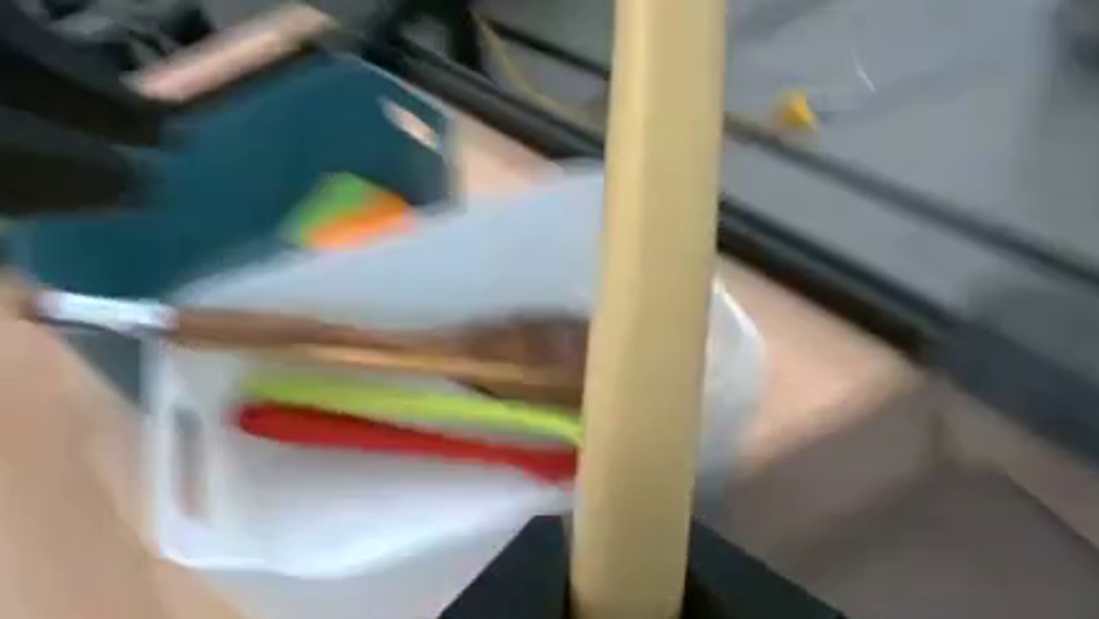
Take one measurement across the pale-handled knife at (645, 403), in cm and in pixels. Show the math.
True size ≈ 1.1 cm
Opposite edges: (585, 400), (702, 406)
Apparent size = √((702 − 585)² + (406 − 400)²) = 117 px
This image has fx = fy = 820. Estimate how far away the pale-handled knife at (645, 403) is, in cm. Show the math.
Depth = focal length × true size / apparent size = 820 × 1.1 / 117 = 7.7 cm
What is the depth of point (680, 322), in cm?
7.9
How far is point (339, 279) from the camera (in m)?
0.327
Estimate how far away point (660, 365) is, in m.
0.079
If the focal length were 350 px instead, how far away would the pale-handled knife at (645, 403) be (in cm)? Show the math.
Depth = focal length × true size / apparent size = 350 × 1.1 / 117 = 3.3 cm
